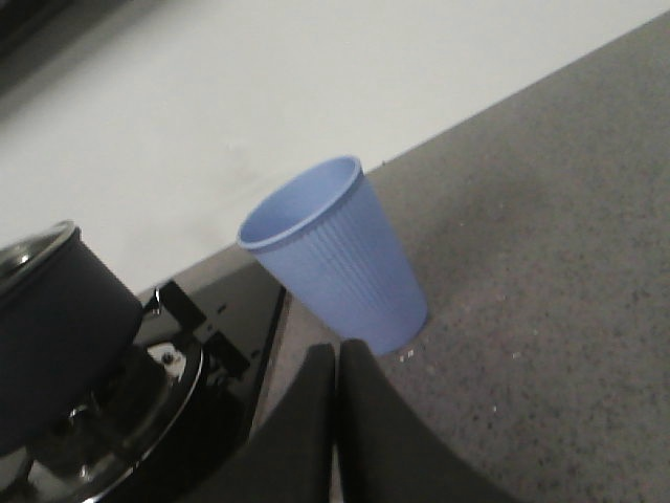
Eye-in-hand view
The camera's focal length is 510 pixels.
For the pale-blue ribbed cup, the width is 2.6 in.
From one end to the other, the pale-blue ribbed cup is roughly 4.5 in.
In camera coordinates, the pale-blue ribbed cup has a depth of 10.0 in.
